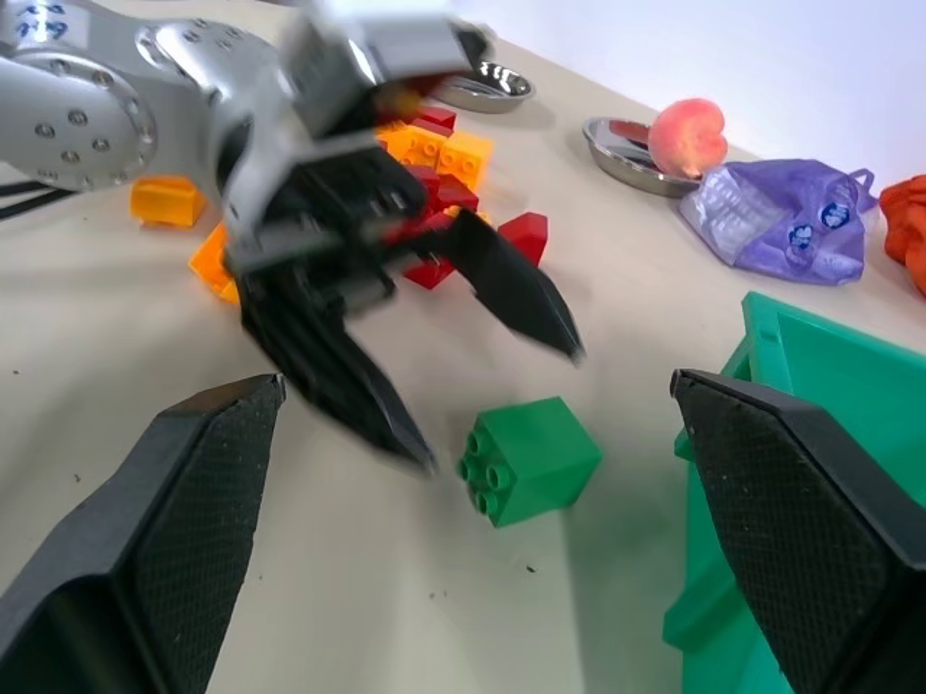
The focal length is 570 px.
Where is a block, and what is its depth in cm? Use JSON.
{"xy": [528, 460], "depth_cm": 20.6}
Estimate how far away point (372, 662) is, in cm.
17.8
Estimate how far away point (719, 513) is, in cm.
8.8
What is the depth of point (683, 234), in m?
0.478
